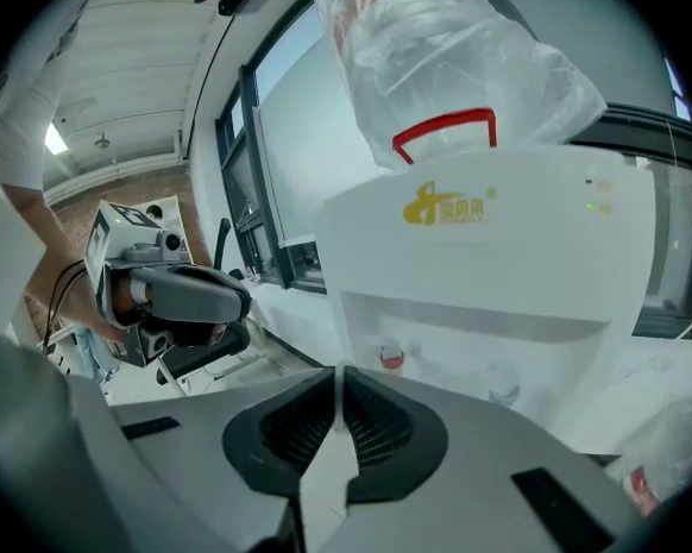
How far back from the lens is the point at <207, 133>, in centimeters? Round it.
~156 centimeters
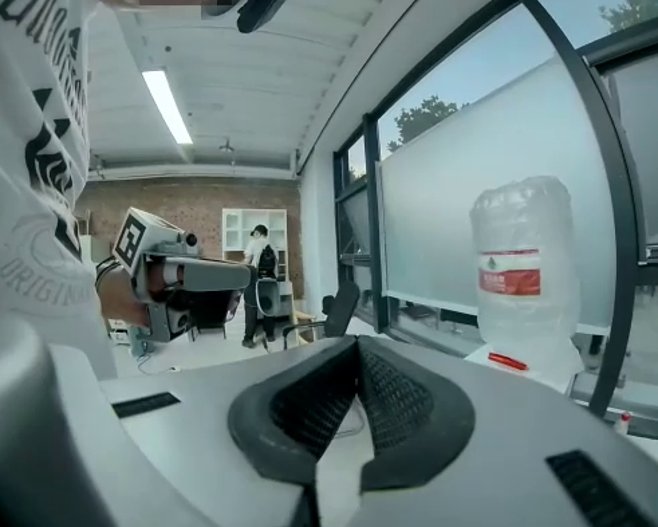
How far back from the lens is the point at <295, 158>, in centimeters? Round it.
~313 centimeters
